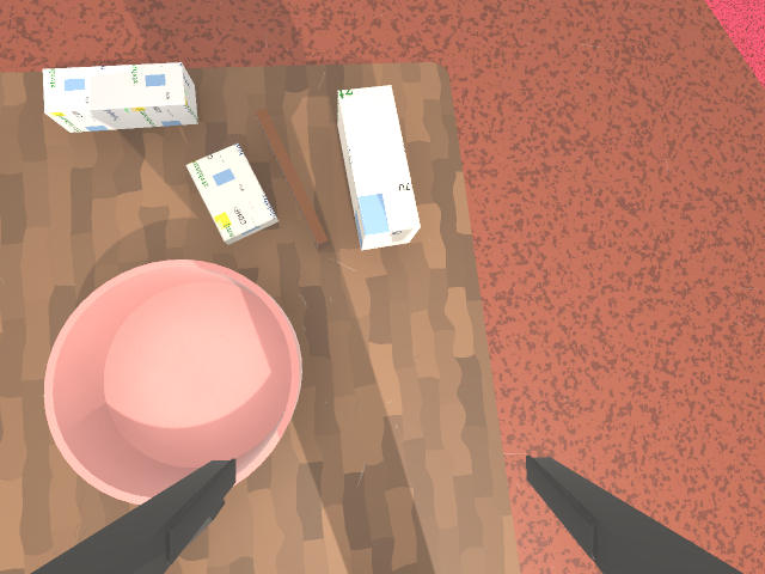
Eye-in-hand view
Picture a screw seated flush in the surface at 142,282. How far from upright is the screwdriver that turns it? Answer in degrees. 88
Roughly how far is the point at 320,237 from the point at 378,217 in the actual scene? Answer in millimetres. 46
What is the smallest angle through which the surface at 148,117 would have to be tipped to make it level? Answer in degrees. 90
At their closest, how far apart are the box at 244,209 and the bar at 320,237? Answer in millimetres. 18
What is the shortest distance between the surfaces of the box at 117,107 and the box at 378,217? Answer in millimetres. 104
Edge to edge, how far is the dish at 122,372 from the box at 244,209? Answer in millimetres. 24
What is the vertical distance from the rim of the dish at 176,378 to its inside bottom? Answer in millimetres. 42
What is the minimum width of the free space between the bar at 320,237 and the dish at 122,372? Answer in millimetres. 48
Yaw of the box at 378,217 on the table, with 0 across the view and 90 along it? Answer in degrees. 79
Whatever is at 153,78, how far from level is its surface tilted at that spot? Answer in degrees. 0
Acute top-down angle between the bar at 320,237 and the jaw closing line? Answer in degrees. 65
